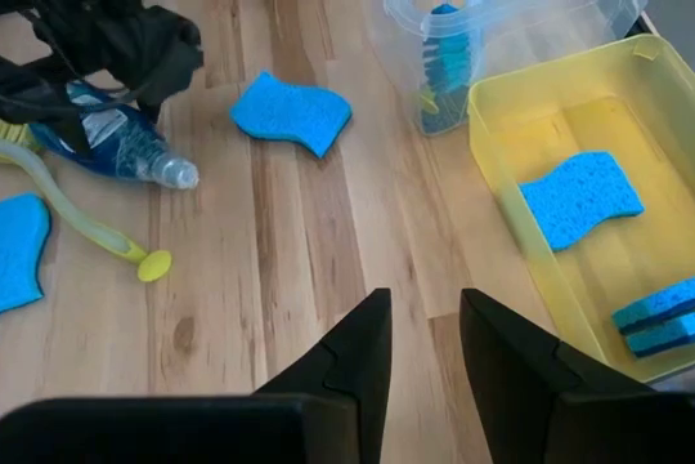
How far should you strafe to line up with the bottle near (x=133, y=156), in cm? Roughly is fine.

left: 25 cm

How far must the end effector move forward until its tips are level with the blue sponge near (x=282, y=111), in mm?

328 mm

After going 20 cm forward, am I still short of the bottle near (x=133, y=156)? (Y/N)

Y

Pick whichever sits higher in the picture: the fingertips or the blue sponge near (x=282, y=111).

the blue sponge near (x=282, y=111)

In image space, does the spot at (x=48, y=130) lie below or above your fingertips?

above

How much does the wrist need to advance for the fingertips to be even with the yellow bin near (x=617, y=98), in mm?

338 mm

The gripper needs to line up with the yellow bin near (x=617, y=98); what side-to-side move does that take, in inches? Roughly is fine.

right: 8 in

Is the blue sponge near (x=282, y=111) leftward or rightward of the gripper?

left

